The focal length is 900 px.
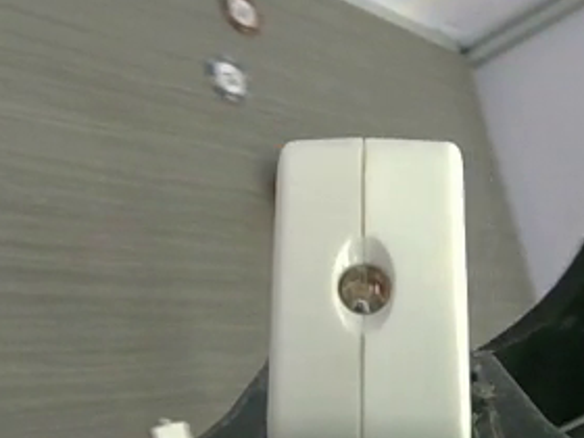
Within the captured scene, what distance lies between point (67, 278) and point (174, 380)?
9.1 centimetres

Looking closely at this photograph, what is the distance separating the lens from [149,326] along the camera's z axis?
581 mm

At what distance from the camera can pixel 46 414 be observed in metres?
0.508

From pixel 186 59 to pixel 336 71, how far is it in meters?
0.190

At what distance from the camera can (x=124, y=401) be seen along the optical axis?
0.546 metres

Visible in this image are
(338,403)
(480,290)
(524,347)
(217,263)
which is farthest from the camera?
(480,290)

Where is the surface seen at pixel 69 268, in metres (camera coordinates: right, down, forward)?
(-0.130, 0.030, 0.555)

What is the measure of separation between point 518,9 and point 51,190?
65.3 centimetres

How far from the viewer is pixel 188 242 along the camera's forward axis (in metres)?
0.631

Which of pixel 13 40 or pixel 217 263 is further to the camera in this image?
pixel 217 263

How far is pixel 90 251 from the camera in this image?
57.1 cm

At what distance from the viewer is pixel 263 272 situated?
673 mm

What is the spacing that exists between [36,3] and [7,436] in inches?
11.38

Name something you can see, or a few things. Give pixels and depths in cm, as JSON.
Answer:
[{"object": "remote control", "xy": [366, 301], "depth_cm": 9.2}]

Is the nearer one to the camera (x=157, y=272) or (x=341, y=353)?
(x=341, y=353)

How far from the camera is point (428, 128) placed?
3.046ft

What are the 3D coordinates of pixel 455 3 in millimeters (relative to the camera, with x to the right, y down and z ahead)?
(184, -240, 996)

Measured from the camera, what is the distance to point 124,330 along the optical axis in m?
0.566
